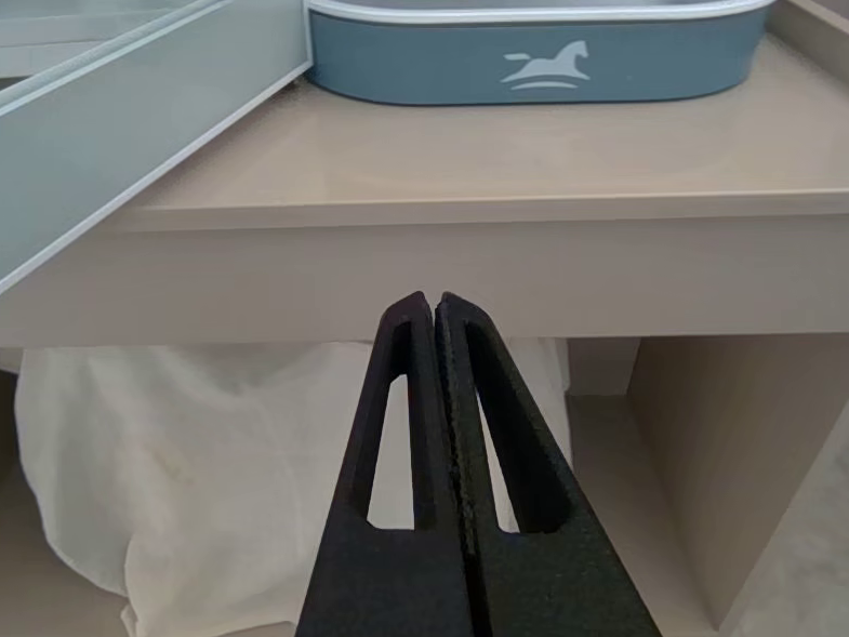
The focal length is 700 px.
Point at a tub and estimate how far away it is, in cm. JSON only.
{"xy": [535, 38], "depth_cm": 43.6}
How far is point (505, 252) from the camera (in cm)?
39.1
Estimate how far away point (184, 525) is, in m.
0.69
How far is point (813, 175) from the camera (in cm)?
37.7
